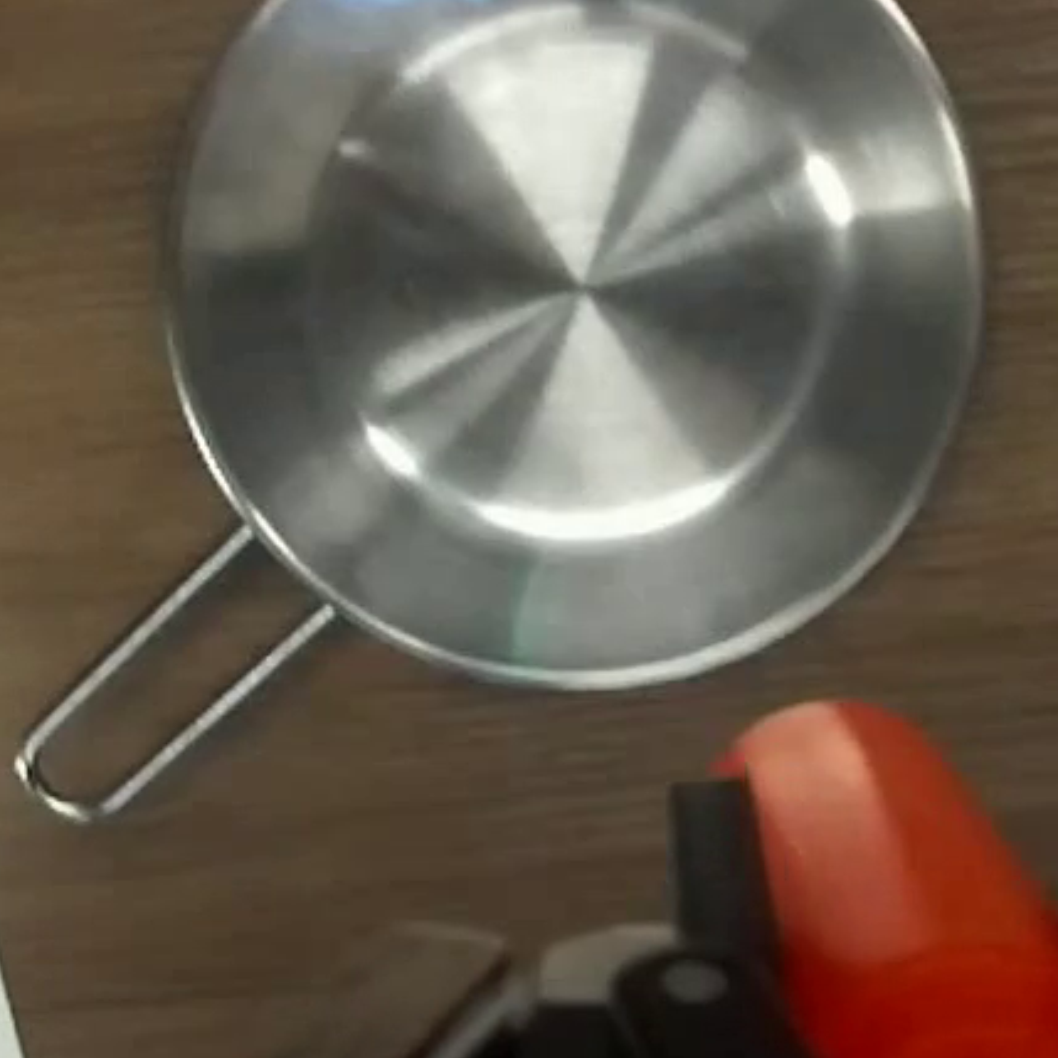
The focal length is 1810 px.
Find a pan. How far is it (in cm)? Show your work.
Location: (578, 292)
Edge pixels: (166, 285), (924, 496)
Apparent span = sqrt((924 - 166)**2 + (496 - 285)**2) = 787 px
Actual span ~ 13.5 cm
Distance = focal length * actual span / apparent span = 1810 * 13.5 / 787 = 31.0 cm
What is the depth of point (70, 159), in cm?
32.7
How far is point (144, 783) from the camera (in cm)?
36.6
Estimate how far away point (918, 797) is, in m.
0.159
